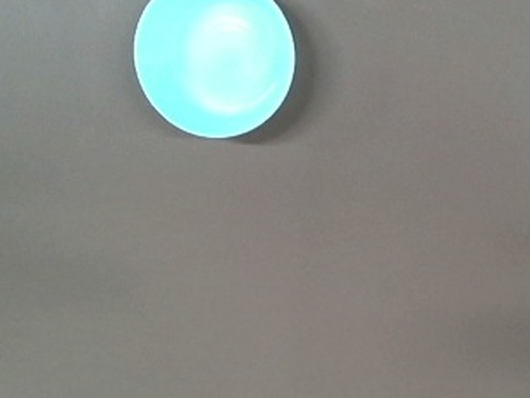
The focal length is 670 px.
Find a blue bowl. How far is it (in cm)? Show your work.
Pixel: (214, 54)
Edges: (135, 54), (295, 54)
Apparent size = 295 - 135 = 160 px
Physical size: about 12.1 cm
Distance from the camera = focal length * physical size / apparent size = 670 * 12.1 / 160 = 50.7 cm
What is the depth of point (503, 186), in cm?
53.9
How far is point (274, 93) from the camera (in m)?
0.517
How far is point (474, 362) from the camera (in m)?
0.573
